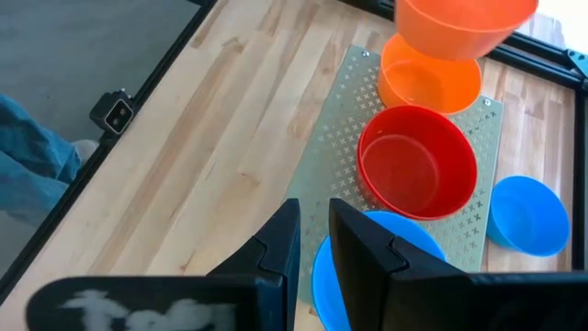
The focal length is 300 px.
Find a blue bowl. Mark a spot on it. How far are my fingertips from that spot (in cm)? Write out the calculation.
Where the fingertips would meet: at (321, 215), depth ≈ 10.9 cm
Blue bowl: at (527, 222), depth ≈ 47.3 cm
Ahead = object depth - fingertip depth = 47.3 - 10.9 = 36.4 cm
Right of the fingertips ≈ 36.6 cm
Down from the fingertips ≈ 7.3 cm
Distance = √(ahead² + right² + down²) = √(36.4² + 36.6² + 7.3²) = 52.1 cm
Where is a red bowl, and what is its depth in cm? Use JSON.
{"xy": [417, 168], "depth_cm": 33.2}
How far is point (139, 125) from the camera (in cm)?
47.2
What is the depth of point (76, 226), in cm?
40.9
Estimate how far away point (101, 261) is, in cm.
39.7
